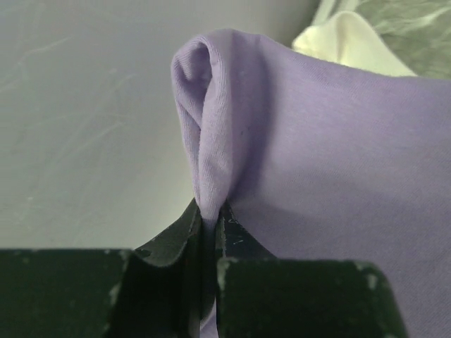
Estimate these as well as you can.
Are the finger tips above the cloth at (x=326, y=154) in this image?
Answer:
No
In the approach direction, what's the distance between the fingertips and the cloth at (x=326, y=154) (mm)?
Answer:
Around 17 millimetres
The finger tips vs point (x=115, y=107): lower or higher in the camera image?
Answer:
Lower
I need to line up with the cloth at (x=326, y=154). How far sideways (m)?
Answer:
Right 0.059 metres
